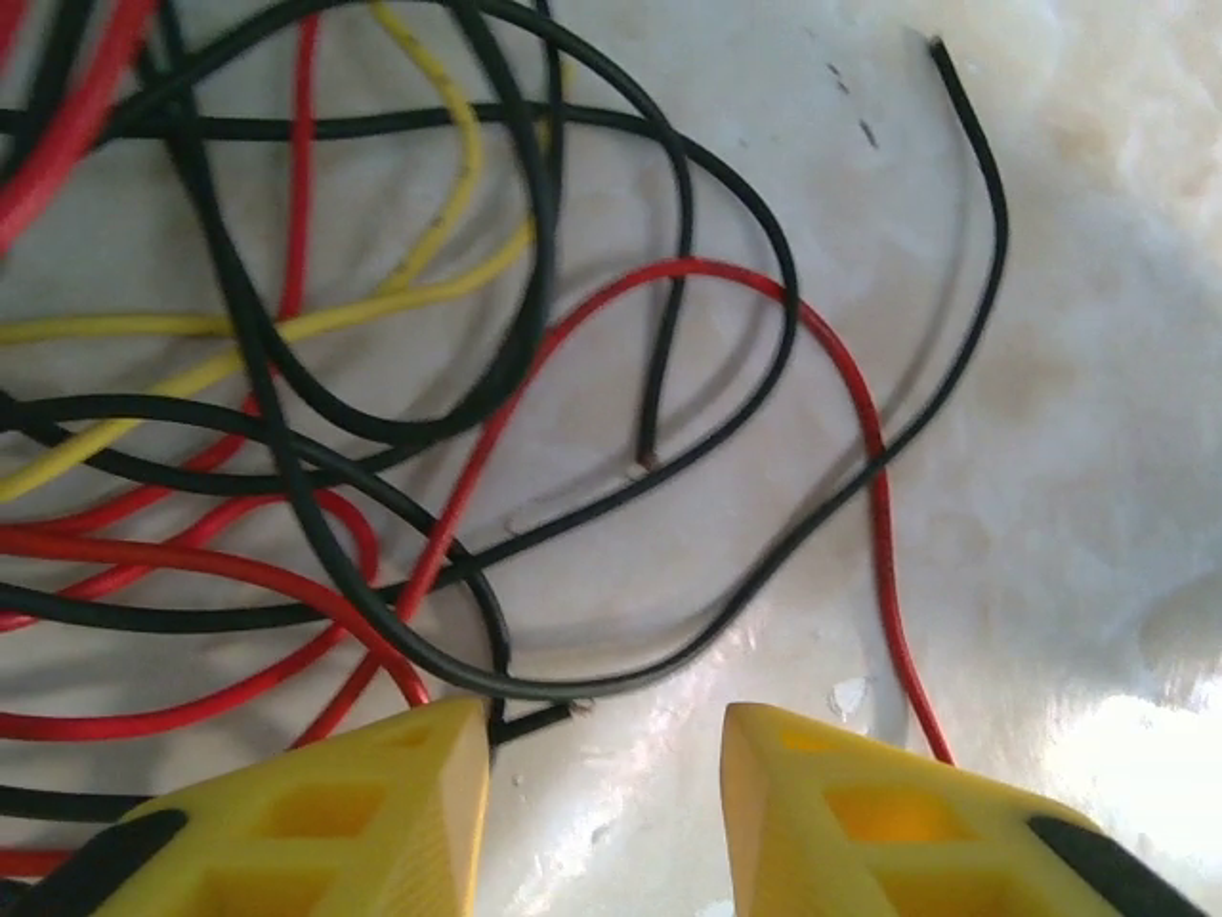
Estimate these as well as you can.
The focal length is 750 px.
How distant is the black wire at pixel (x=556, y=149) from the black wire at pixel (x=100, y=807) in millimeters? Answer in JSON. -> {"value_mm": 124}
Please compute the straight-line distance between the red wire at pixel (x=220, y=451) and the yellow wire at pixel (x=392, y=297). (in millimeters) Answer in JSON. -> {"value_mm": 35}
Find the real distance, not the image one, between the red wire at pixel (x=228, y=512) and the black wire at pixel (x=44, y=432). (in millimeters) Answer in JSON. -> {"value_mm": 25}
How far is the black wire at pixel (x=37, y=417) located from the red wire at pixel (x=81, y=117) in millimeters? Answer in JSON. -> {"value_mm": 42}
